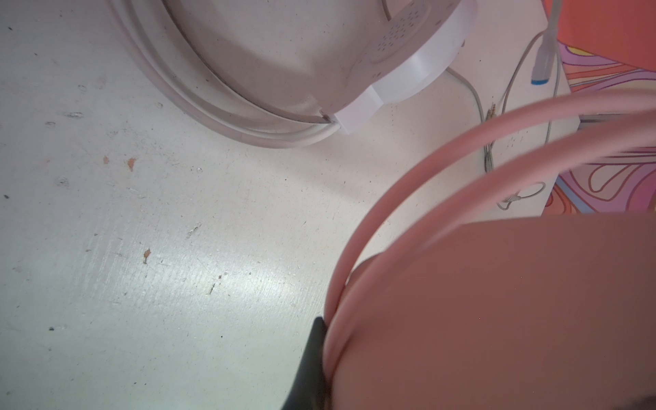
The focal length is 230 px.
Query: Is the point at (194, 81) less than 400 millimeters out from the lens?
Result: Yes
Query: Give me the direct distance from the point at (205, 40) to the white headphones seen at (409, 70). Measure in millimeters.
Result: Approximately 139 millimeters
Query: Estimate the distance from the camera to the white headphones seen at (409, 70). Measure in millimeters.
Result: Approximately 150 millimeters
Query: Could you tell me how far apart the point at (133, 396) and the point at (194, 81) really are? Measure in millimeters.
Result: Approximately 241 millimeters
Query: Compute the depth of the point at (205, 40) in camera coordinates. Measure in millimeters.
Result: Approximately 157 millimeters
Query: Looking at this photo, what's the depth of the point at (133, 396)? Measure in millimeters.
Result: Approximately 191 millimeters
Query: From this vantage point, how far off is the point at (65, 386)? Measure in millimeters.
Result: Approximately 165 millimeters
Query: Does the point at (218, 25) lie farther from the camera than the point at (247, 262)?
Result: No
